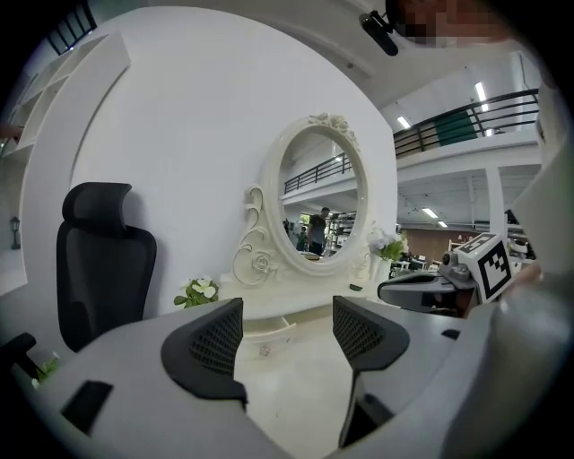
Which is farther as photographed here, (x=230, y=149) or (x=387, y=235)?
(x=387, y=235)

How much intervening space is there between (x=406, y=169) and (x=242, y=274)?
3.468m

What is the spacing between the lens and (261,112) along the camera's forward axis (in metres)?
0.435

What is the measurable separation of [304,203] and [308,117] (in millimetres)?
356

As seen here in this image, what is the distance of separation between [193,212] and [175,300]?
28.8 cm

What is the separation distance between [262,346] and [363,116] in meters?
1.215

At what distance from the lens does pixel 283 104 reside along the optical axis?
1.519 feet

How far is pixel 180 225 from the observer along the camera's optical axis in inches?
15.65

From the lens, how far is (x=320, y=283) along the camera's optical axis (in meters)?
0.520

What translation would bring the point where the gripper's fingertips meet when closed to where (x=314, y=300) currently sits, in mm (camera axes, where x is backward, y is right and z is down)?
(-286, 79, 175)

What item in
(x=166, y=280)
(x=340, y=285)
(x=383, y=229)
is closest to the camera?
(x=166, y=280)

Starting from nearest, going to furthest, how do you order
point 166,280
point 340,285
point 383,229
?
point 166,280 < point 340,285 < point 383,229

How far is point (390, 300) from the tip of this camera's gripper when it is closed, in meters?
0.145

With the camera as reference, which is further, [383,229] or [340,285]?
[383,229]

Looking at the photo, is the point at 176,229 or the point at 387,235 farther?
the point at 387,235

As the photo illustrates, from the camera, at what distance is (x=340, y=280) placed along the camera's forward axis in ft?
1.839

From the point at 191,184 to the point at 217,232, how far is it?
0.197 metres

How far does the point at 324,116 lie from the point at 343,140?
0.488 feet

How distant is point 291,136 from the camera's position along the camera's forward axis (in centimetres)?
42.5

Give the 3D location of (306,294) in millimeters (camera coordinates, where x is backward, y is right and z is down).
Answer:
(-453, 69, 234)

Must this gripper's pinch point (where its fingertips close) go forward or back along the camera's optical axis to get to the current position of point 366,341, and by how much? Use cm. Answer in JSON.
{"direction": "back", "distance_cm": 6.4}

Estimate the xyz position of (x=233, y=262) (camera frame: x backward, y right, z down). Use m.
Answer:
(-0.381, -0.158, 0.099)

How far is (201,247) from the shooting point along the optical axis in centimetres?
42.6

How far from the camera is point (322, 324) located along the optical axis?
1.318ft

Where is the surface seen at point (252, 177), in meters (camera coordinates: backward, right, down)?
(-0.459, -0.123, -0.184)

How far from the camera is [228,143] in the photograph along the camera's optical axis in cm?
42.6

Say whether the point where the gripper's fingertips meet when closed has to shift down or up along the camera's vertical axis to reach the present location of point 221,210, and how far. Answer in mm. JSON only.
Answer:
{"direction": "up", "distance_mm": 119}
